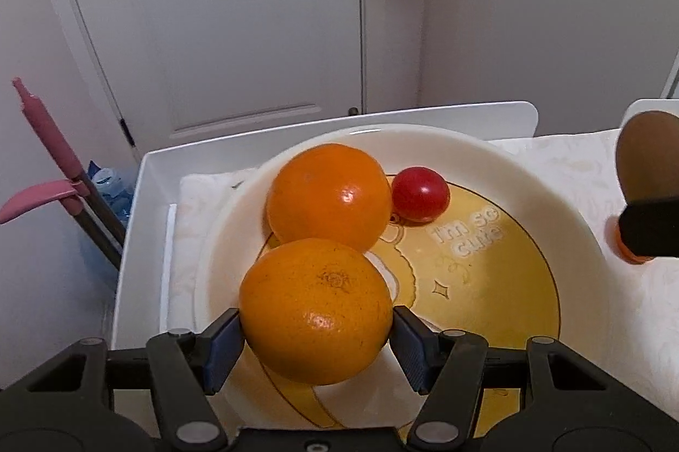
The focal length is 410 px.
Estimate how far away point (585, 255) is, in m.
0.176
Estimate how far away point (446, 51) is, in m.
0.984
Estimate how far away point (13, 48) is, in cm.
64.0
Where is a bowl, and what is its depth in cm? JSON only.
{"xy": [511, 265], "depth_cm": 20.3}
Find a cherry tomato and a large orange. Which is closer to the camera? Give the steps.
Cherry tomato: pixel (421, 192), depth ~ 21.1 cm
Large orange: pixel (315, 307), depth ~ 12.6 cm
Depths: 12.6 < 21.1
Closer to the camera: large orange
